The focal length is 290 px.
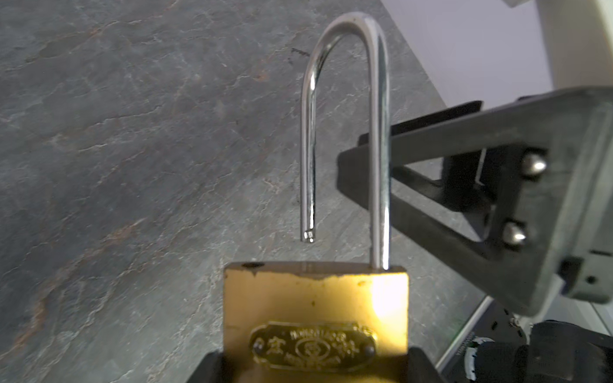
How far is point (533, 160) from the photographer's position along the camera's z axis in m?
0.086

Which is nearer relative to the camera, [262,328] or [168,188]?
[262,328]

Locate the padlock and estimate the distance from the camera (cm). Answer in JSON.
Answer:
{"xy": [315, 303], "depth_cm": 8.4}

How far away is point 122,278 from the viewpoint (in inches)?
10.11

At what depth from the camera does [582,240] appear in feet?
0.276

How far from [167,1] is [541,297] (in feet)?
1.466

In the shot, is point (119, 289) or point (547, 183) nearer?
point (547, 183)

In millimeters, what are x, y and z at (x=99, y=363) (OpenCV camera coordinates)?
(-166, 129, 232)

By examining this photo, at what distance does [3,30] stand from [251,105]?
0.786 feet

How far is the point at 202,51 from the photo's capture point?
14.40 inches

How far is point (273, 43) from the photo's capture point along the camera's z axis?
415 mm

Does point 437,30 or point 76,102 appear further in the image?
point 437,30

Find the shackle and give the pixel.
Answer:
[380, 103]

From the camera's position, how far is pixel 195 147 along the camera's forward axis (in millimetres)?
323

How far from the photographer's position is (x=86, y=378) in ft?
0.741

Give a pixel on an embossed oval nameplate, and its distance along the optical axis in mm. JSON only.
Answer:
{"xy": [312, 347], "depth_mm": 82}

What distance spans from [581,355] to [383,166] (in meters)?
0.317

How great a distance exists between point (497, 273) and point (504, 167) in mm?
33

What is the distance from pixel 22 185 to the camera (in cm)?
25.2

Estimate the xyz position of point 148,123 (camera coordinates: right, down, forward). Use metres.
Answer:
(-0.165, -0.066, 0.311)
